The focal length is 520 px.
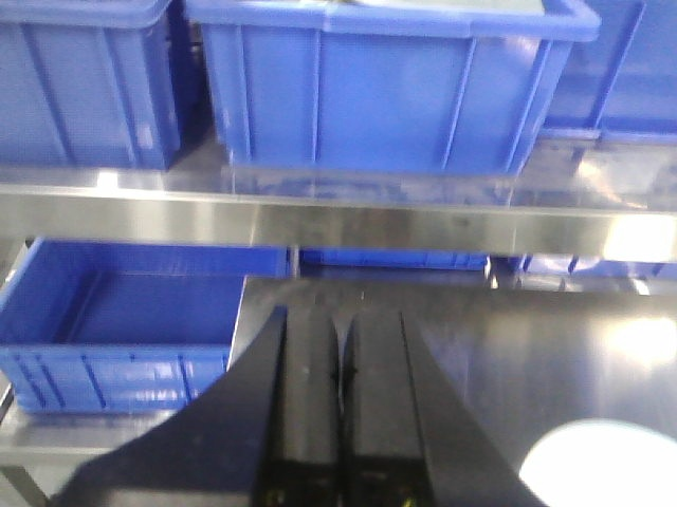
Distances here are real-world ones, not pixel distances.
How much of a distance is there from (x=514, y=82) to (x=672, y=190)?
20.8 cm

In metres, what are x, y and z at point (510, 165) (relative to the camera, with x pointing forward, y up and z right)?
(0.486, 0.058, 0.171)

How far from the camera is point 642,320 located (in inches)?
20.29

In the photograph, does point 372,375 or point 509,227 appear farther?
point 509,227

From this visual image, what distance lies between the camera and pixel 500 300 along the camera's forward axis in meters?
0.525

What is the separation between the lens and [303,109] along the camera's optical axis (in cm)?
43.0

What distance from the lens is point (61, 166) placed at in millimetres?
490

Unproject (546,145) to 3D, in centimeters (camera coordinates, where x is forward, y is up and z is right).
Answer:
(57.0, 8.9, 23.9)

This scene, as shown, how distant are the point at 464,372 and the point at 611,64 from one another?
0.353 metres

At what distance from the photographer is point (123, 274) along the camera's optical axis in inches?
41.59

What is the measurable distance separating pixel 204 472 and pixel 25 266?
2.991ft

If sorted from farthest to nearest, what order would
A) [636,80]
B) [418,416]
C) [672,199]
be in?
[636,80]
[672,199]
[418,416]

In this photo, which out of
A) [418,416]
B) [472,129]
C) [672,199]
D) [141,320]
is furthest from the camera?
[141,320]

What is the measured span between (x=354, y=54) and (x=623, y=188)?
295mm

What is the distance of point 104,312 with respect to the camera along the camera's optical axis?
981 mm

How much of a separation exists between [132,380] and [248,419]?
79.3cm

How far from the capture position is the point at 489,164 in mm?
484

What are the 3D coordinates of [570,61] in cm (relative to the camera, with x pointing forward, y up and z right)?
(54.3, 17.1, 25.2)

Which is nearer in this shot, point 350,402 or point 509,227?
point 350,402

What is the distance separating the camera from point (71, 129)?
46.3 cm

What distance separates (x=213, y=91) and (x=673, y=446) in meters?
0.463

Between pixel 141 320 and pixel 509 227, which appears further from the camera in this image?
pixel 141 320

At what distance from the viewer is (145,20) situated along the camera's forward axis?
40.9 centimetres
